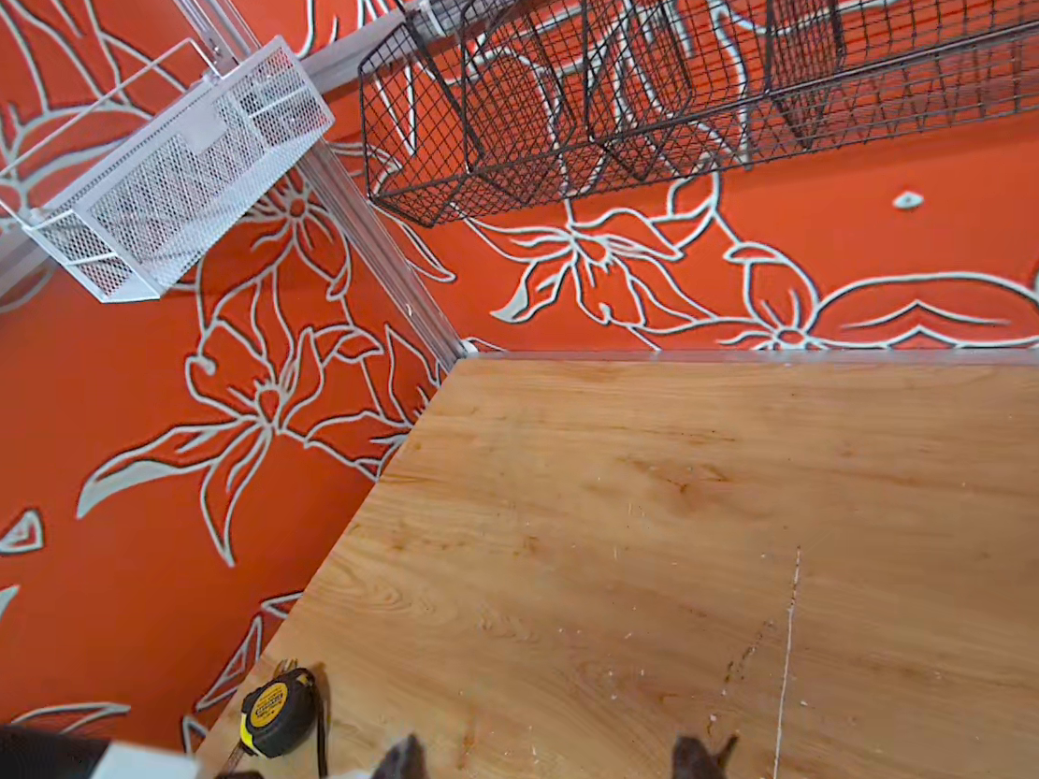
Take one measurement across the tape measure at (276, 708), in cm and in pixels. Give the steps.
True span: about 6.7 cm
Edge pixels: (259, 687), (302, 740)
Span in the image = sqrt((302 - 259)^2 + (740 - 687)^2) = 68 px
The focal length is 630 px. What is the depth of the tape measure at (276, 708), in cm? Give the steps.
Distance = focal length * true span / span in the image = 630 * 6.7 / 68 = 62.1 cm
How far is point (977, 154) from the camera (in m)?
0.452
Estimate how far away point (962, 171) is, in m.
0.465
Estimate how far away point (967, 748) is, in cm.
37.1
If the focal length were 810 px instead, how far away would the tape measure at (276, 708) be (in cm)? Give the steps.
Distance = focal length * true span / span in the image = 810 * 6.7 / 68 = 79.8 cm
